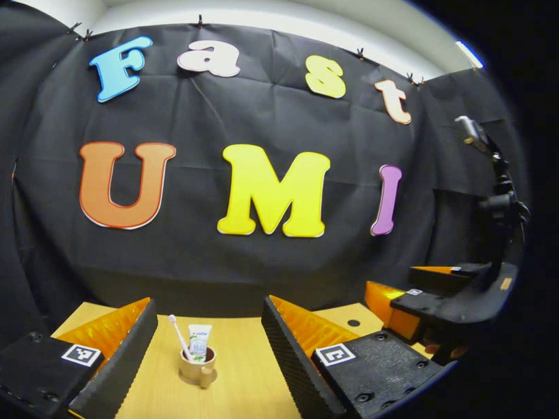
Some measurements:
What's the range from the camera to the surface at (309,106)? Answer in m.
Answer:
0.705
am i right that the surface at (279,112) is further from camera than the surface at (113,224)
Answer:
yes
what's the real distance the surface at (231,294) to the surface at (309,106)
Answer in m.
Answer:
0.772
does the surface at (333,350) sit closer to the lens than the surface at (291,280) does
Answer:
yes
